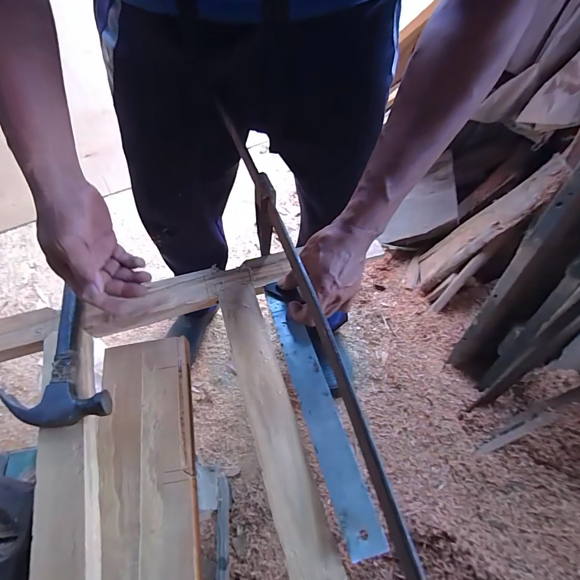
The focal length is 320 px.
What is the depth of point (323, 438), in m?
0.355
